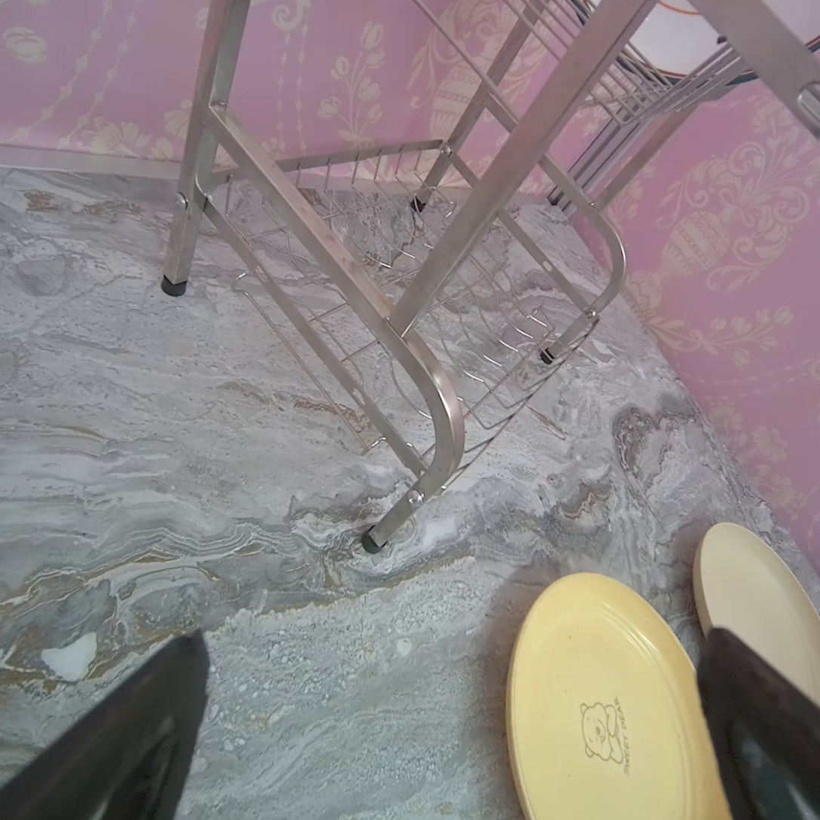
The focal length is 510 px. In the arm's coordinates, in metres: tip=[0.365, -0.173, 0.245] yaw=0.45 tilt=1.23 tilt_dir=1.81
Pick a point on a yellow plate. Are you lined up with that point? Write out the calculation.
Yellow plate: at (611, 754)
Spot straight below the gripper: (199, 770)
Offset right in the picture ≈ 0.276 m
Offset up in the picture ≈ 0.015 m
Picture right, in the arm's axes = (cos(yaw), sin(yaw)) = (cos(0.45), sin(0.45)) = (0.900, 0.435)
Picture up, in the arm's axes = (-sin(yaw), cos(yaw)) = (-0.435, 0.900)
Move = offset right · picture right + offset up · picture up = 0.276 · (0.900, 0.435) + 0.015 · (-0.435, 0.900) = (0.242, 0.134) m
Target = tip + move = (0.365, -0.173) + (0.242, 0.134) = (0.607, -0.039) m
Length of the move = √(0.242² + 0.134²) = 0.277 m
Lined up (within 0.02 m)? 0.277 ≥ 0.02, so no
